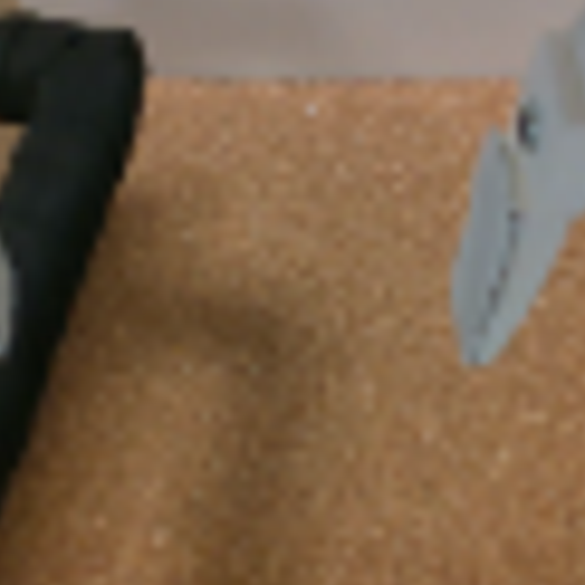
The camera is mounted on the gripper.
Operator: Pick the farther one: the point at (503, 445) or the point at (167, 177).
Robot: The point at (167, 177) lies farther out.
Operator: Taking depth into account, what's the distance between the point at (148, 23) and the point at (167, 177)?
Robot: Somewhere around 8.9 centimeters.
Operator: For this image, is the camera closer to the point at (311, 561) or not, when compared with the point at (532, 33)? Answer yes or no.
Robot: yes
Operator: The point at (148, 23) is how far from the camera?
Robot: The camera is 52.1 centimeters from the point at (148, 23).
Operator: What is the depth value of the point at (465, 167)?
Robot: It's about 47.0 centimeters away.
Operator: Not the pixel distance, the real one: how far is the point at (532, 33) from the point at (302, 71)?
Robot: My estimate is 11.5 centimeters.
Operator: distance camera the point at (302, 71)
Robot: The point at (302, 71) sits about 52.2 centimeters away.
